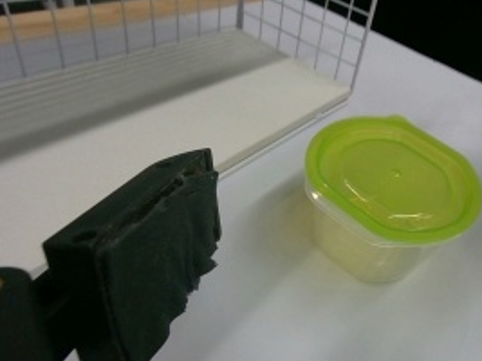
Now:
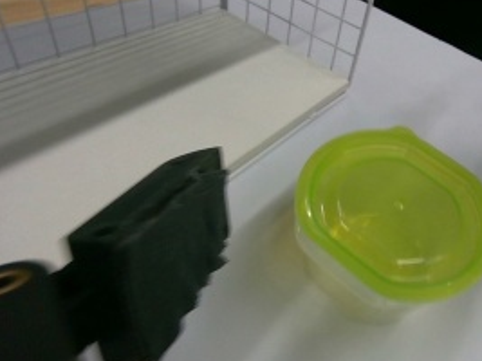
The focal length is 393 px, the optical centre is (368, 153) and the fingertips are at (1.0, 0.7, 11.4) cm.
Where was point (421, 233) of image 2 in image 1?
[414, 195]
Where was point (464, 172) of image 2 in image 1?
[452, 152]
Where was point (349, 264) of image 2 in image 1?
[351, 212]
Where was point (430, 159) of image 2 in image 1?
[422, 141]
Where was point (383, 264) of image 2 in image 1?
[380, 215]
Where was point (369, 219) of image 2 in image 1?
[368, 183]
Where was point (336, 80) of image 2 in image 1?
[339, 88]
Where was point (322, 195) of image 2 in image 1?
[327, 164]
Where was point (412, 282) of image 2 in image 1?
[405, 229]
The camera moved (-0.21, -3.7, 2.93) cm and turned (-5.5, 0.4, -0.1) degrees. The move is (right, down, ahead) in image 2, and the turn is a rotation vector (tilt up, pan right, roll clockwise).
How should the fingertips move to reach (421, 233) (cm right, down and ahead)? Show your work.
Same point in image 1: (414, 195)
Lens distortion: small
Corrected for the turn = (414, 195) rotated by (5.5, -0.4, 0.1) degrees = (411, 157)
Parallax in y = 157 - 233 = -76 px
Pixels from centre = 157 - 153 = 4 px
Depth = (focal length · move down - pixels from centre · move ahead) / parallax = (393 · (-3.7) - 4 · 2.93) / (-76) = (-1454.1 - 11.72) / (-76) = -1465.82 / (-76) = 19.3 cm
Right of the camera = (x - centre x) · depth / focal length = (421 - 368) · 19.3 / 393 = 2.6 cm
Down from the camera = (y - centre y) · depth / focal length = (233 - 153) · 19.3 / 393 = 3.9 cm
From the fingertips = (right, down, depth) - fingertips = (2.6, 3.9, 19.3) - (1.0, 0.7, 11.4) = (1.6, 3.2, 7.9) cm
Between the fingers? no
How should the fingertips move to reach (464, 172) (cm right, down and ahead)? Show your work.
Same point in image 1: (452, 152)
Lens distortion: small
Corrected for the turn = (452, 152) rotated by (5.5, -0.4, 0.1) degrees = (450, 114)
Parallax in y = 114 - 172 = -58 px
Pixels from centre = 114 - 153 = -39 px
Depth = (focal length · move down - pixels from centre · move ahead) / parallax = (393 · (-3.7) - (-39) · 2.93) / (-58) = (-1454.1 - (-114.27)) / (-58) = -1339.83 / (-58) = 23.1 cm
Right of the camera = (x - centre x) · depth / focal length = (464 - 368) · 23.1 / 393 = 5.6 cm
Down from the camera = (y - centre y) · depth / focal length = (172 - 153) · 23.1 / 393 = 1.1 cm
From the fingertips = (right, down, depth) - fingertips = (5.6, 1.1, 23.1) - (1.0, 0.7, 11.4) = (4.6, 0.4, 11.7) cm
Between the fingers? no
